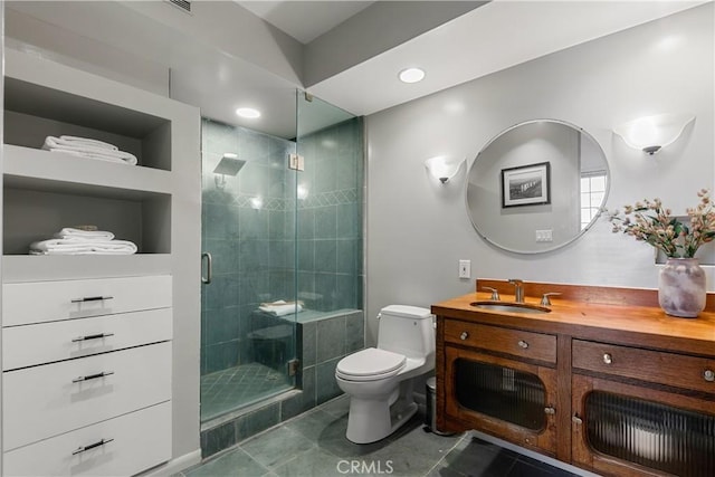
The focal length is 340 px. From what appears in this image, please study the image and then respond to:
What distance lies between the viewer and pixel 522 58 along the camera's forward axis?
78.3 inches

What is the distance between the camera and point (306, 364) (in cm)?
246

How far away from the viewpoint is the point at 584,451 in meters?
1.35

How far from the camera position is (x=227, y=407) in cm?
218

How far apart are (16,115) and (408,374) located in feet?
8.08

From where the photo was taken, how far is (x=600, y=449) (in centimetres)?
135

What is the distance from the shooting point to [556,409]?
1412 mm

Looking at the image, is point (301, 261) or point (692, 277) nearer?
point (692, 277)

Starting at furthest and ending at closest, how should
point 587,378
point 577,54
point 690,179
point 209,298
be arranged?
point 209,298 → point 577,54 → point 690,179 → point 587,378

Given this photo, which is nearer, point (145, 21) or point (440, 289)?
point (145, 21)

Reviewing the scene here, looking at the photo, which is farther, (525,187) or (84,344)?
(525,187)

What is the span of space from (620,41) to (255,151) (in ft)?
8.66

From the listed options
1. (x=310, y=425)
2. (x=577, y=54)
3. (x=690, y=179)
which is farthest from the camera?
(x=310, y=425)

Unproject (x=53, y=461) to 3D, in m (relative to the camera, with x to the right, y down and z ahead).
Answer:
(-1.27, 0.93, 1.43)

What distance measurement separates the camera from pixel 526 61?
2021mm

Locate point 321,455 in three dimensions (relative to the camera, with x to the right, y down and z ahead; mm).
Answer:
(-204, 1217, 1927)

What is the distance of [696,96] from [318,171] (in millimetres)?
2208

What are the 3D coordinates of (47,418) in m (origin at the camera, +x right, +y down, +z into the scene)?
(-1.28, 0.74, 1.42)

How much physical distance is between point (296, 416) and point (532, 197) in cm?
209

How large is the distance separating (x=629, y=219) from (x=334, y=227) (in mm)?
1900

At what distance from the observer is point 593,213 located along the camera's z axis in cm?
182

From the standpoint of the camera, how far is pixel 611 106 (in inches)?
69.6

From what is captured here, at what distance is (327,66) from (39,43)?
4.69 ft
